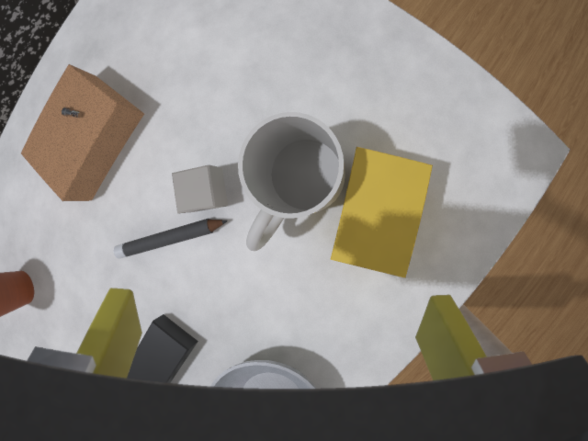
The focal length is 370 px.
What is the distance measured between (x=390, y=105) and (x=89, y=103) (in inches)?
11.12

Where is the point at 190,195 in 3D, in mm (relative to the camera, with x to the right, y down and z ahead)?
(-88, -22, 307)

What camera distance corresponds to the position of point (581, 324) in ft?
3.425

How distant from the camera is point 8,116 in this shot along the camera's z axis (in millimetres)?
502

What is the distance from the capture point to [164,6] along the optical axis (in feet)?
1.112

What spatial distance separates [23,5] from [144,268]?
0.458 m

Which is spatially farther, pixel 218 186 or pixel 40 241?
pixel 40 241

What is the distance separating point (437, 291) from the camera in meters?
0.316

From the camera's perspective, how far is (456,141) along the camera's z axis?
12.06 inches

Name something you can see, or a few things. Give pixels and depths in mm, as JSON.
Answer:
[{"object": "marker", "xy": [168, 237], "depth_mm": 335}, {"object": "mug", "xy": [288, 171], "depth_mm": 326}, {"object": "box", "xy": [82, 140], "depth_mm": 307}, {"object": "bolt", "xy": [70, 112], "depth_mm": 299}, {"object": "block", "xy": [381, 212], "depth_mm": 259}]

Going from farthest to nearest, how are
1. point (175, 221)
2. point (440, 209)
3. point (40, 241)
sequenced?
1. point (40, 241)
2. point (175, 221)
3. point (440, 209)

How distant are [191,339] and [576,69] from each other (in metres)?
1.476

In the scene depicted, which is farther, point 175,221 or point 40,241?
point 40,241

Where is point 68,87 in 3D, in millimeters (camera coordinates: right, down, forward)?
(-226, -136, 307)

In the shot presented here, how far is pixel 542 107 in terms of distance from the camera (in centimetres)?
103.3

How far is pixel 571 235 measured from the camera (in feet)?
3.412

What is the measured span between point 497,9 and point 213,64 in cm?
122.5

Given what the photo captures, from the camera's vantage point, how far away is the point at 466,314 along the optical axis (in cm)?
74.2
